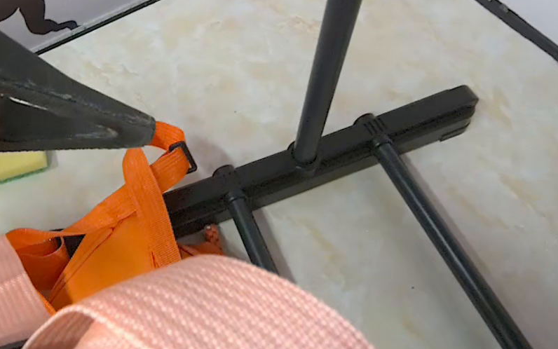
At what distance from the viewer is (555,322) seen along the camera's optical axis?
1.574ft

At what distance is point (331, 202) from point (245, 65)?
0.616 feet

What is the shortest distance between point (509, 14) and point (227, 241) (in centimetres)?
46.2

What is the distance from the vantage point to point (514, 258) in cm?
50.2

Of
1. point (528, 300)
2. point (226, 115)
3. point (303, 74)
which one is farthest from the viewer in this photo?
point (303, 74)

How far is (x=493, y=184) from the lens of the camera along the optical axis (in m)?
0.535

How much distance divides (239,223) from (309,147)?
0.093 m

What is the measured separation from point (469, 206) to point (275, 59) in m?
0.250

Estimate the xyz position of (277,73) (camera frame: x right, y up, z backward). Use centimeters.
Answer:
(-0.5, 11.5, -57.0)

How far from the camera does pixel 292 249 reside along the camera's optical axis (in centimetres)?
47.6

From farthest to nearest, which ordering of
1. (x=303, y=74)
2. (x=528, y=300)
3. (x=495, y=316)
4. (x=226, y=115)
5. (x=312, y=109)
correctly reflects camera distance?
(x=303, y=74) → (x=226, y=115) → (x=528, y=300) → (x=495, y=316) → (x=312, y=109)

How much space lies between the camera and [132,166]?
40.4 cm

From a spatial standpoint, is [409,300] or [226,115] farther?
[226,115]

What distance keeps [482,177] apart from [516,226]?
0.051 meters

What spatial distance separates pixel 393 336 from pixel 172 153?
242 millimetres

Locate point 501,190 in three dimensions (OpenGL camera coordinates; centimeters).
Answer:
(21.1, -1.2, -53.2)

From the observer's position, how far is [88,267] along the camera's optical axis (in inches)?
15.09

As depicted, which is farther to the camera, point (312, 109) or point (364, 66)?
point (364, 66)

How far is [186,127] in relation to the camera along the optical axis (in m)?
0.521

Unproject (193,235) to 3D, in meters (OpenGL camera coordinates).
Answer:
(-0.086, -0.055, -0.460)

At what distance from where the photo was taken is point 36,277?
376mm

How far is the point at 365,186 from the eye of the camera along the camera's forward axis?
51.6 centimetres

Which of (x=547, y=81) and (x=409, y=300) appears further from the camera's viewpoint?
(x=547, y=81)
